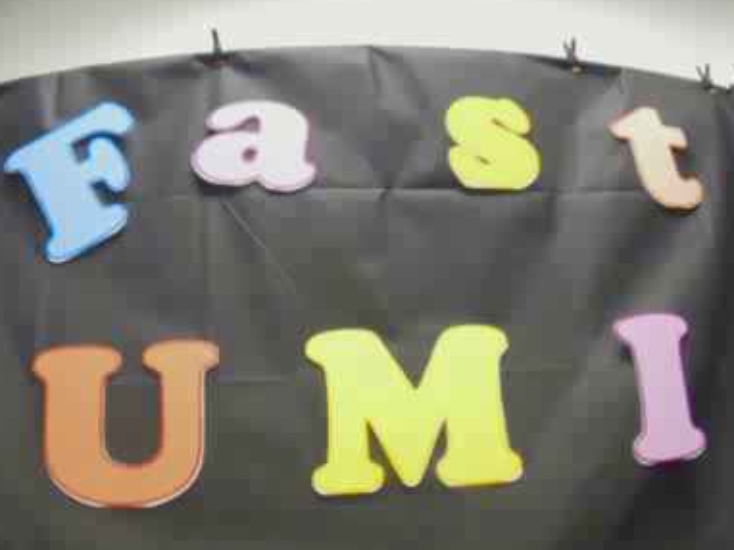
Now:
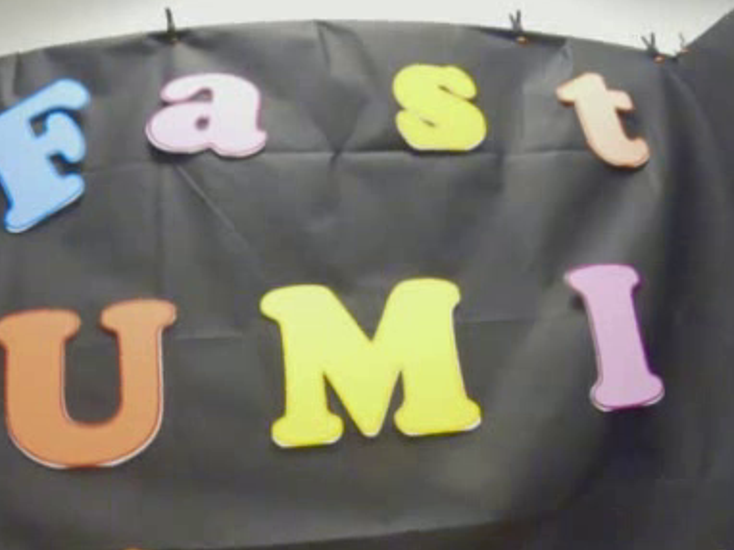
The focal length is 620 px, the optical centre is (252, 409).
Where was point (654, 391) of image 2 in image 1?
[696, 445]
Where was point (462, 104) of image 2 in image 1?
[515, 140]
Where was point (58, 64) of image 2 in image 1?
[101, 85]
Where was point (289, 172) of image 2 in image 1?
[337, 208]
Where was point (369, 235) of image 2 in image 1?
[418, 277]
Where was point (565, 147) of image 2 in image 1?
[619, 187]
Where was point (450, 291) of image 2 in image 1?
[497, 338]
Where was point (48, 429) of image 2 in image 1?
[88, 468]
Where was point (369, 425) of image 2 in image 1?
[411, 475]
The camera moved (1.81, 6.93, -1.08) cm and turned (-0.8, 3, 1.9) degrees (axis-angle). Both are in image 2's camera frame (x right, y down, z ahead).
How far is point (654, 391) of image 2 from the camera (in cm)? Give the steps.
Match in image 1: (696, 445)
Lens distortion: too large to triangulate
Estimated depth ≈ 95.8 cm
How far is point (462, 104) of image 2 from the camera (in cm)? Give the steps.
Match in image 1: (515, 140)
Lens distortion: too large to triangulate
Estimated depth ≈ 106.7 cm
